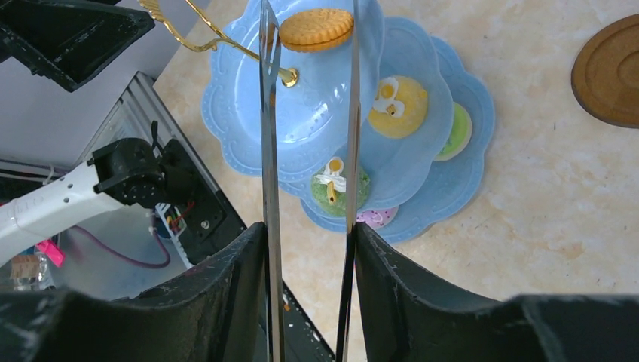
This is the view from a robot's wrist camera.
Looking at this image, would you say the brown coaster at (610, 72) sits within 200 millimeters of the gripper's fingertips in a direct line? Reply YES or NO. NO
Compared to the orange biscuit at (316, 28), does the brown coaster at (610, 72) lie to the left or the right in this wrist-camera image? right
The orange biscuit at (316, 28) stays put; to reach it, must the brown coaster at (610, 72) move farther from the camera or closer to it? closer
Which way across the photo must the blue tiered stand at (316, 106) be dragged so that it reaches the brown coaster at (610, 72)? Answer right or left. right
